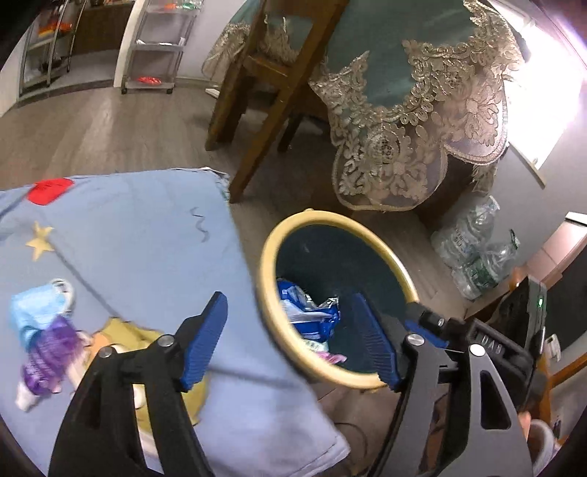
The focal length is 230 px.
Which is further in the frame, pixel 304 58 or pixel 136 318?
pixel 304 58

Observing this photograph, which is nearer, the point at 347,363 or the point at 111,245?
the point at 111,245

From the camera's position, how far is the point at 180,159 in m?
0.693

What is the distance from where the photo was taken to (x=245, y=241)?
603mm

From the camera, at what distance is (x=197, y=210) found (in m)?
0.273

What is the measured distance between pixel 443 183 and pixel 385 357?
4.968ft

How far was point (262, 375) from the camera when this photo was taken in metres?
0.181

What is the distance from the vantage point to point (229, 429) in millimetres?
139

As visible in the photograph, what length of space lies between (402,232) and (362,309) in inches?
43.81

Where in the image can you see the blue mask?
(33, 308)

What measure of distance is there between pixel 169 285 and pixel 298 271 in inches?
10.03

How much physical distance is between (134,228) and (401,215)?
50.41 inches

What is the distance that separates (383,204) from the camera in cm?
34.9

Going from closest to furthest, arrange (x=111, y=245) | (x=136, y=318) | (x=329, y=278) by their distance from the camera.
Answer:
(x=136, y=318) → (x=111, y=245) → (x=329, y=278)

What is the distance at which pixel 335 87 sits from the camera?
13.81 inches

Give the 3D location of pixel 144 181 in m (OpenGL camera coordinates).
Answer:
(-0.208, 0.084, -0.264)

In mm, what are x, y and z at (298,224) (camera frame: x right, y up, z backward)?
(11, 22, -304)

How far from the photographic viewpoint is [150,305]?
7.08 inches
